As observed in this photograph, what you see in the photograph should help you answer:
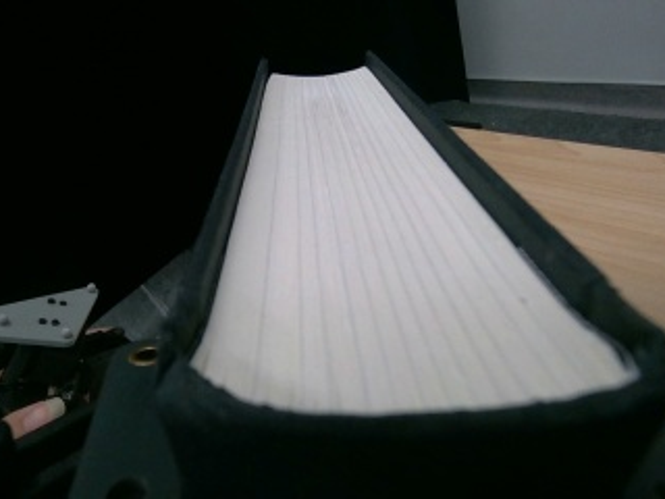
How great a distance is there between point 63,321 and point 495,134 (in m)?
0.455

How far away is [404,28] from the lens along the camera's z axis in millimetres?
1383

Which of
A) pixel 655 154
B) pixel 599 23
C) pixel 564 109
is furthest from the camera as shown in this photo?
pixel 564 109

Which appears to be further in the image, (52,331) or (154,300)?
(154,300)

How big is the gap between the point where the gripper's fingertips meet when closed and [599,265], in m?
0.301

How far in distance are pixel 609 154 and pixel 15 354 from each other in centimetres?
48.9

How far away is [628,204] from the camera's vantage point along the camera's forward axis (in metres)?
0.375

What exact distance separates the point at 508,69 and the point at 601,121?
1.148ft

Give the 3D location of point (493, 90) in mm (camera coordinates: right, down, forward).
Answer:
(569, -567, 1650)

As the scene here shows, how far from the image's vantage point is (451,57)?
142.8cm

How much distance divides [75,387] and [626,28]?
154.4cm

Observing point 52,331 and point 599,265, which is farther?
point 599,265

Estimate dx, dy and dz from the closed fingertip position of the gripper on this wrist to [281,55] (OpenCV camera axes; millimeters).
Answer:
(-163, -626, 1311)

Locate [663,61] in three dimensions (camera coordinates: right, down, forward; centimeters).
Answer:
(89.1, -50.9, 128.7)

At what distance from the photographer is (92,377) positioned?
30.5 cm

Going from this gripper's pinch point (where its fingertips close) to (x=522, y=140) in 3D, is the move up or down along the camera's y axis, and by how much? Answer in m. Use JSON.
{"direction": "up", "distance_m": 0.120}

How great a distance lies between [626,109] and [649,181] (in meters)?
1.252

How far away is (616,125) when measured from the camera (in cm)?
137.2

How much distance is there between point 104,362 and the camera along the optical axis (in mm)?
316

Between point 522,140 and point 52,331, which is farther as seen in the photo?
point 522,140

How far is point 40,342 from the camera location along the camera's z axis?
244mm

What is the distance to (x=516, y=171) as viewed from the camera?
454 mm

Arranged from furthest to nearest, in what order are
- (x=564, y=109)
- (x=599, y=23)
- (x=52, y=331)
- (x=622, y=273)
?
(x=564, y=109) → (x=599, y=23) → (x=622, y=273) → (x=52, y=331)

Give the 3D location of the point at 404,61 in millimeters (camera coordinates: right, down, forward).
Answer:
(223, -593, 1438)

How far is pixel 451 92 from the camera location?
4.942ft

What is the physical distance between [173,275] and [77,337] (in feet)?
4.428

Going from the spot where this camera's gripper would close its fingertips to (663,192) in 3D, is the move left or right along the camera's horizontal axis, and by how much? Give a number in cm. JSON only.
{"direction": "right", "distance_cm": 25.9}
